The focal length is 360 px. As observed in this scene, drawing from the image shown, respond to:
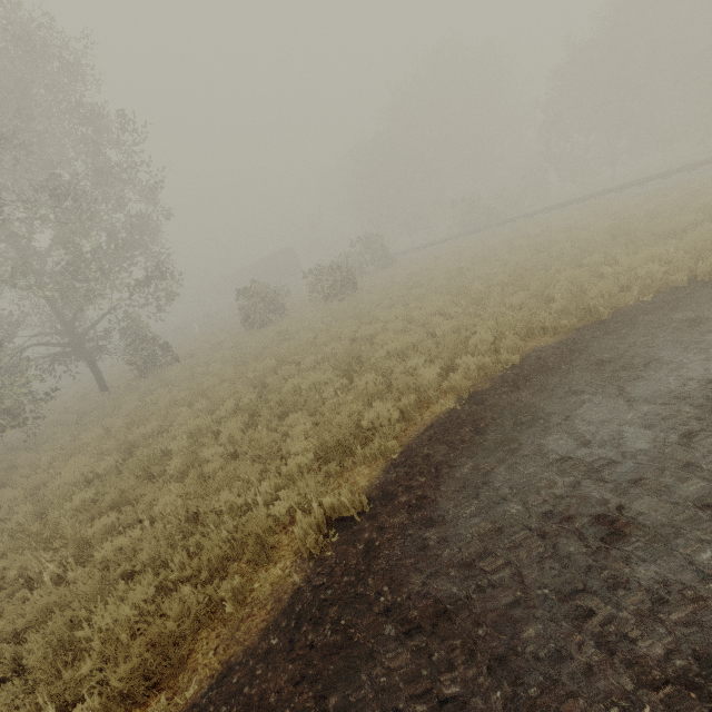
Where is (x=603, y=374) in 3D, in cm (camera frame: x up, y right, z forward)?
(-30, 401, 577)

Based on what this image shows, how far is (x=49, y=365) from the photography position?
58.0ft

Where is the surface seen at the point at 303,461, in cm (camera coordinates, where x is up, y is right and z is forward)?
(-160, -81, 543)

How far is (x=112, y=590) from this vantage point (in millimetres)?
4387

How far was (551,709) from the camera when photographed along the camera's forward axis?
242cm

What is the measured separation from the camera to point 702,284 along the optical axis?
7469 millimetres

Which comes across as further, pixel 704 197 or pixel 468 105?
pixel 468 105

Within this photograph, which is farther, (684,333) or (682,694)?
(684,333)

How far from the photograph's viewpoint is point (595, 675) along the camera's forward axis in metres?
2.50

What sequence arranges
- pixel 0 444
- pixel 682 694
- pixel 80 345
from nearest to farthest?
pixel 682 694, pixel 0 444, pixel 80 345

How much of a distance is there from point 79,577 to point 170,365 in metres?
14.5

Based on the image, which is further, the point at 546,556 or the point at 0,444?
the point at 0,444

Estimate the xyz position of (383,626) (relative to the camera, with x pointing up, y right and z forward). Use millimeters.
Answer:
(-2504, 252, 3291)

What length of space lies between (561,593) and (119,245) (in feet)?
62.3

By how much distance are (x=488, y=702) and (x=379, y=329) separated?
381 inches

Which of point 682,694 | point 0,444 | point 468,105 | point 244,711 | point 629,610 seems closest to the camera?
point 682,694

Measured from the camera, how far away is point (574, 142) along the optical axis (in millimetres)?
27781

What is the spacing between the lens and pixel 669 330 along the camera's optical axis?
6293 millimetres

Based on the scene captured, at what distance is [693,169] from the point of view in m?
17.7

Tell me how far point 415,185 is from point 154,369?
112 ft
